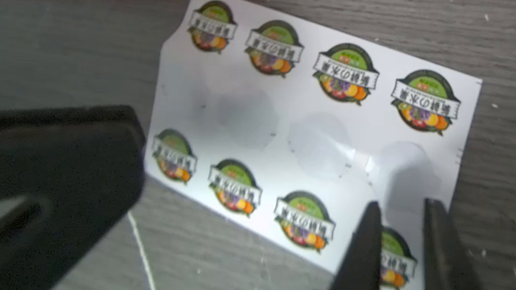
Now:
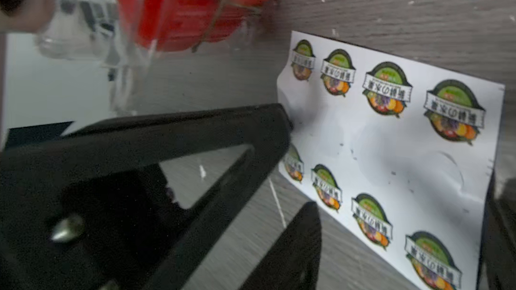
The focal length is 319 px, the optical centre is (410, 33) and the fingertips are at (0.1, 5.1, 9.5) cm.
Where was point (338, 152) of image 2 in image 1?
[266, 143]
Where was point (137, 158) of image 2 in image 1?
out of view
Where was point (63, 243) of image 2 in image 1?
out of view
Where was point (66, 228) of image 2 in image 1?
out of view
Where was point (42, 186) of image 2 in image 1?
out of view
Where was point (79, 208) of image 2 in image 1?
out of view
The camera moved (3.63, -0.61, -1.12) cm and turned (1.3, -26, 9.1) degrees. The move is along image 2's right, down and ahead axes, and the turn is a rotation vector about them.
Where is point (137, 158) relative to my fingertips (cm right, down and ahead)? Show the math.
In image 1: out of view, so can't triangulate
Depth ~ 9.4 cm
Right of the camera ~ -8.1 cm
Down from the camera ~ 3.4 cm
Offset = (right, down, depth) - fingertips = (-8.1, 3.4, 9.4) - (0.1, 5.1, 9.5) = (-8.2, -1.7, -0.1) cm
Is that point where the fingertips would close? no
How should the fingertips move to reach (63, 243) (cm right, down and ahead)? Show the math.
In image 1: out of view, so can't triangulate
Depth ~ 8.6 cm
Right of the camera ~ -9.3 cm
Down from the camera ~ 5.3 cm
Offset = (right, down, depth) - fingertips = (-9.3, 5.3, 8.6) - (0.1, 5.1, 9.5) = (-9.4, 0.2, -0.9) cm
Is that point where the fingertips would close? no
